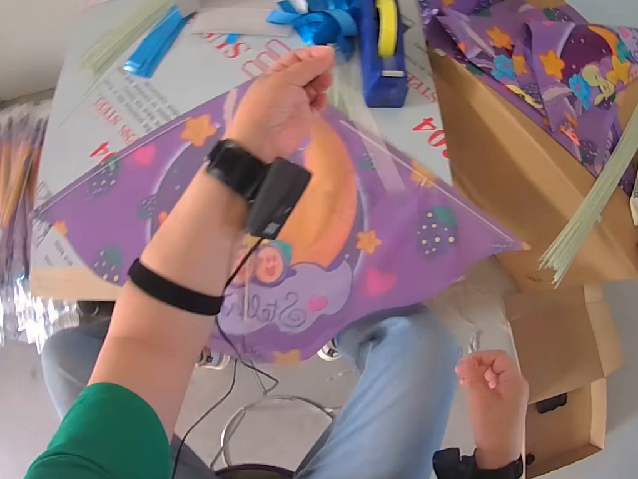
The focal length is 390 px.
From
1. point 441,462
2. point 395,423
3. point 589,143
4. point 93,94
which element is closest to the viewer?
point 441,462

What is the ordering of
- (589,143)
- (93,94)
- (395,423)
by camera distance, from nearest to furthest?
(395,423), (589,143), (93,94)

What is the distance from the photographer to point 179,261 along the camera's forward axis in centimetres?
32.1

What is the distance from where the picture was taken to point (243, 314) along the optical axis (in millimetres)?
574

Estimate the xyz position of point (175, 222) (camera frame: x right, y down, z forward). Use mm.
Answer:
(-127, -13, 323)

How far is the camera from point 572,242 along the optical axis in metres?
0.524

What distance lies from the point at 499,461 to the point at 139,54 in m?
0.872

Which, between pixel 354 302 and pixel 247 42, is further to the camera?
pixel 247 42

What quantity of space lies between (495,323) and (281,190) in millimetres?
897

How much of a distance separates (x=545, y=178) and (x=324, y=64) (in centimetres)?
49.2

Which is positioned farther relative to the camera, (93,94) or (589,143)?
(93,94)

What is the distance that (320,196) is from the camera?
59.2cm

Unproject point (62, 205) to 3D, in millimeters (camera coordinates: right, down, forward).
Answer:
(-483, -54, 602)

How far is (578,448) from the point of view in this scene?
2.921 ft

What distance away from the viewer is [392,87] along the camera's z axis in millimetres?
568

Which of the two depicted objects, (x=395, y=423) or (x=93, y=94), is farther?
(x=93, y=94)

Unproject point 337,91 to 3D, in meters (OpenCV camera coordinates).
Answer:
(0.030, -0.252, 0.626)

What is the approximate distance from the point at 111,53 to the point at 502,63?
2.559 ft

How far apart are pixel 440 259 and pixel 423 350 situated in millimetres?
155

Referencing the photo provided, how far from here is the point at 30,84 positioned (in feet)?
2.447

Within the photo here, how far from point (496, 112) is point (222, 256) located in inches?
21.28

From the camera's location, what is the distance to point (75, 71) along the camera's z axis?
0.651 metres

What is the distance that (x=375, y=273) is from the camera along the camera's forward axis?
58.9 centimetres
